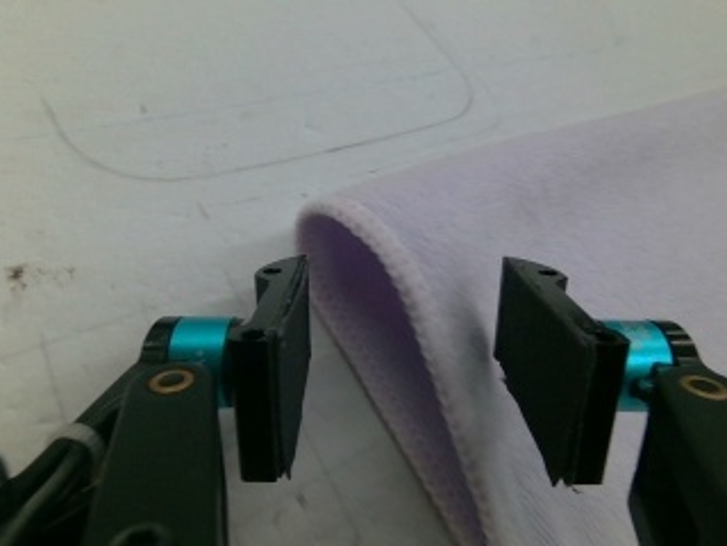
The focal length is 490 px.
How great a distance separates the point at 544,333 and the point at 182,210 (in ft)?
0.29

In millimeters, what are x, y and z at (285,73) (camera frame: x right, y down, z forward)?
(-26, -66, 164)

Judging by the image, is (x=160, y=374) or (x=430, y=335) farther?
(x=430, y=335)

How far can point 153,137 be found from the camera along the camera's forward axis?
0.13 metres

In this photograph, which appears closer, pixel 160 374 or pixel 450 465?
pixel 160 374

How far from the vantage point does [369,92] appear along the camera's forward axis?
0.17 m

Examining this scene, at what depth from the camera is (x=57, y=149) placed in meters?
0.12

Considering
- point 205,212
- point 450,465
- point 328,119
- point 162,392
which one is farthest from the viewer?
point 328,119

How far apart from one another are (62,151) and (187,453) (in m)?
0.10

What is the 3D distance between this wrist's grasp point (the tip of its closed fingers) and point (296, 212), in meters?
0.04

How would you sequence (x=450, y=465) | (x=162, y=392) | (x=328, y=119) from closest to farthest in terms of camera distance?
(x=162, y=392) < (x=450, y=465) < (x=328, y=119)

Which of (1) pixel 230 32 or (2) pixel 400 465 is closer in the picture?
(2) pixel 400 465

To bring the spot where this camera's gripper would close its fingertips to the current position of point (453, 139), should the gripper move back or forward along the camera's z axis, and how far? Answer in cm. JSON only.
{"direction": "forward", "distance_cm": 5.7}

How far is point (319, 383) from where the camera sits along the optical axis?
0.356ft

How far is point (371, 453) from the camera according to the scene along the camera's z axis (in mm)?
103

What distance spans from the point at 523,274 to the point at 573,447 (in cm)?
3.3

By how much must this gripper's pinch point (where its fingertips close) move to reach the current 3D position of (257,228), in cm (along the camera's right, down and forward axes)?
(-3.5, -1.9, 1.3)

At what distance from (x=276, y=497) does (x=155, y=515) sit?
0.05 m

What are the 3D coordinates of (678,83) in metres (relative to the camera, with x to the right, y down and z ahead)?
(0.160, -0.097, 0.251)

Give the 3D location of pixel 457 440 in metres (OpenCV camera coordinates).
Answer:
(0.017, 0.029, 0.087)

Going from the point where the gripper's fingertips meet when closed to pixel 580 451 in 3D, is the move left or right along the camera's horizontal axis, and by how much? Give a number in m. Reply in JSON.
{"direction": "right", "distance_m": 0.024}

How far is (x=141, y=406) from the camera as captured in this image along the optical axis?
6.1 centimetres

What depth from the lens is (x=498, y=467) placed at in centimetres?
8.9

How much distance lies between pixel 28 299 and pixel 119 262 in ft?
0.06

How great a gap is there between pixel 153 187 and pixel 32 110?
0.127 ft

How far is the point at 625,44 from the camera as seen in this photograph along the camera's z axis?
0.26 m

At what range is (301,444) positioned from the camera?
0.10 meters
